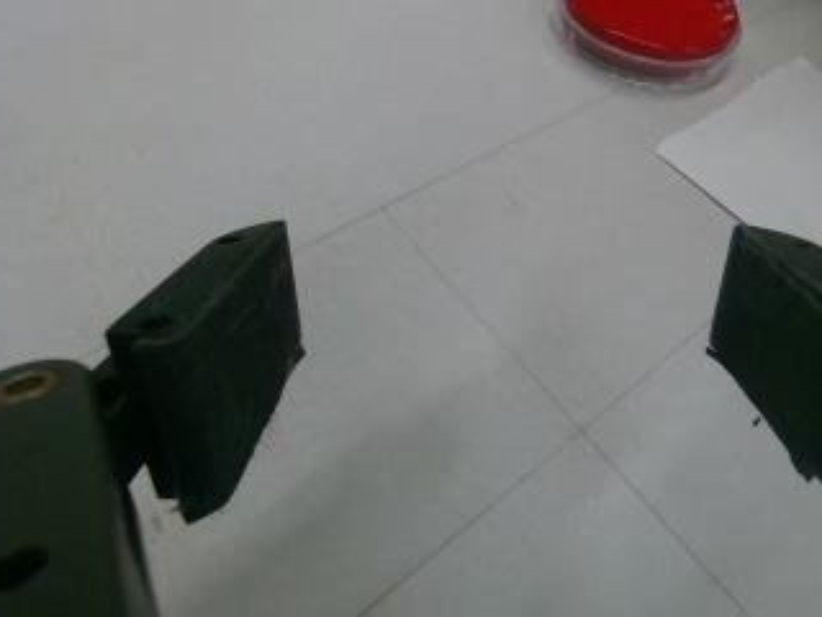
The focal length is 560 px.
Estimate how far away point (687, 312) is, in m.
0.168
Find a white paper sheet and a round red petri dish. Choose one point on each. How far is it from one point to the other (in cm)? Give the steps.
White paper sheet: pixel (815, 168), depth ~ 21.0 cm
Round red petri dish: pixel (656, 39), depth ~ 21.9 cm
Difference across the image ~ 7.8 cm
Depth difference = 21.9 - 21.0 = 0.9 cm
Total distance = sqrt(difference across the image**2 + depth difference**2) = sqrt(7.8**2 + 0.9**2) = 7.9 cm
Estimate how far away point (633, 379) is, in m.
0.154
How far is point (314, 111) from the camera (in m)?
0.196
